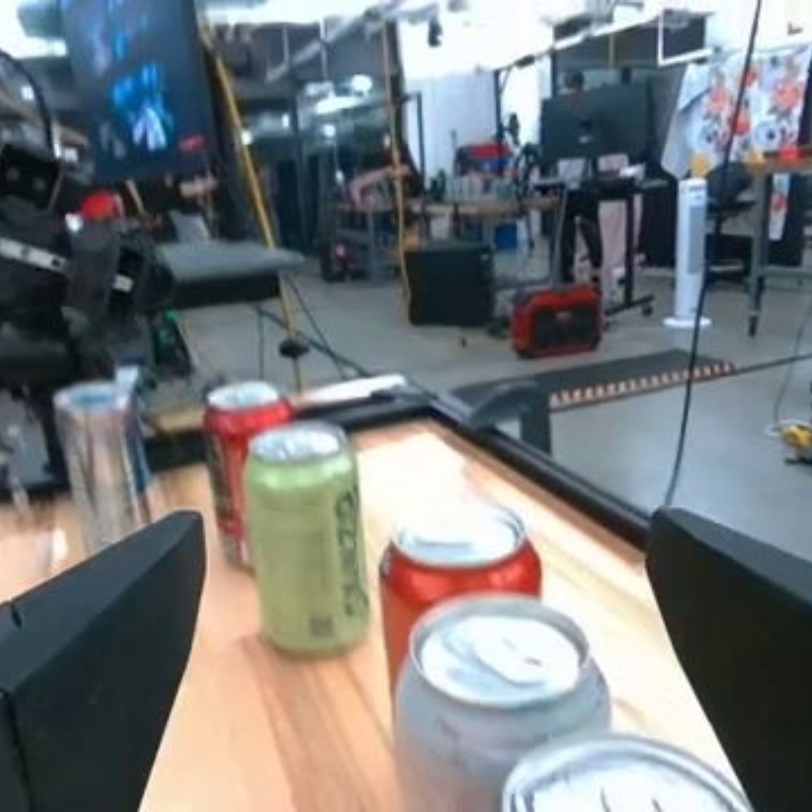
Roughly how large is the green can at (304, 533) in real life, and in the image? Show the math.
Physical span ≈ 13.0 cm
Edges: (295, 422), (315, 652)
Span in the image = √((315 - 295)² + (652 - 422)²) = 231 px
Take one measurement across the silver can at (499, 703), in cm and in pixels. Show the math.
Physical span ≈ 6.2 cm
Edges: (395, 703), (610, 703)
Span in the image = 610 - 395 = 215 px
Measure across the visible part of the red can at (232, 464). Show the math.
Physical span ≈ 10.3 cm
Edges: (216, 522), (257, 381)
Span in the image = √((257 - 216)² + (522 - 381)²) = 147 px
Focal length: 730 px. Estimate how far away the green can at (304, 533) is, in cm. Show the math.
Distance from the camera = focal length · physical span / span in the image = 730 · 13.0 / 231 = 41.1 cm
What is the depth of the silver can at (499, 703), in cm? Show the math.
Distance from the camera = focal length · physical span / span in the image = 730 · 6.2 / 215 = 21.1 cm
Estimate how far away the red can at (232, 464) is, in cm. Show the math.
Distance from the camera = focal length · physical span / span in the image = 730 · 10.3 / 147 = 51.1 cm
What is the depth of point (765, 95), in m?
4.274
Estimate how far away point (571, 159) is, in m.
4.482
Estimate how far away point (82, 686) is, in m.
0.071
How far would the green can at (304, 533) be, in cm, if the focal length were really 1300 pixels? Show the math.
Distance from the camera = focal length · physical span / span in the image = 1300 · 13.0 / 231 = 73.2 cm
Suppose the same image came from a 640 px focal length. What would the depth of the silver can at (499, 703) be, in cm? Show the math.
Distance from the camera = focal length · physical span / span in the image = 640 · 6.2 / 215 = 18.5 cm
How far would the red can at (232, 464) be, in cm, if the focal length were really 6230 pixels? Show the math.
Distance from the camera = focal length · physical span / span in the image = 6230 · 10.3 / 147 = 436.5 cm
